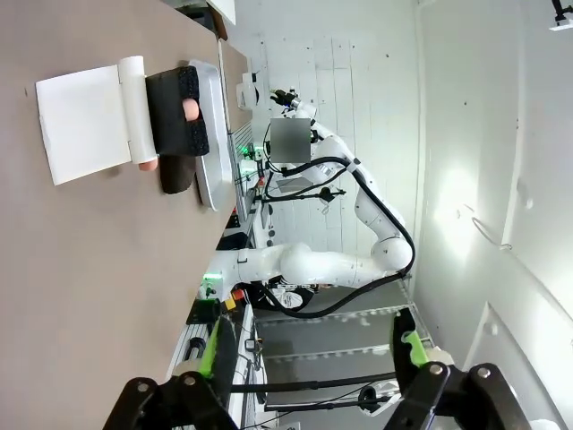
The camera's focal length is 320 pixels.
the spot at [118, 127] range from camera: 28 cm
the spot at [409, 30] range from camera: 313 cm
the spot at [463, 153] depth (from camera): 262 cm
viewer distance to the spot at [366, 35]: 321 cm
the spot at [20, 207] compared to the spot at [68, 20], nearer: the spot at [20, 207]
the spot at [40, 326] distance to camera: 22 cm
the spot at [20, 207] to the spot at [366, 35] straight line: 383 cm
